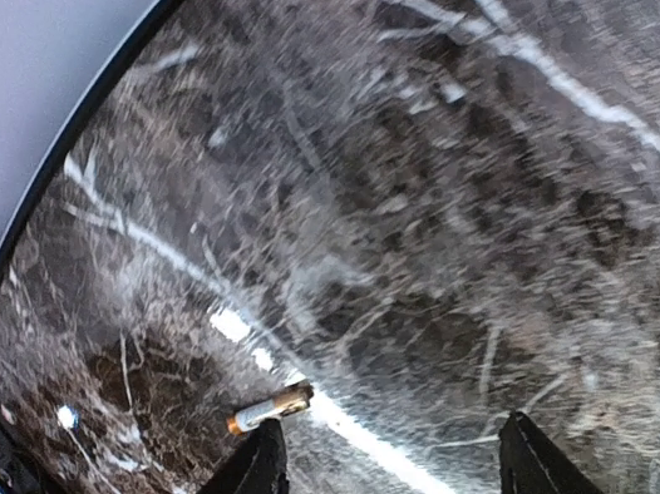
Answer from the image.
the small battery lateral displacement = 0.046 m to the left
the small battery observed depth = 0.184 m
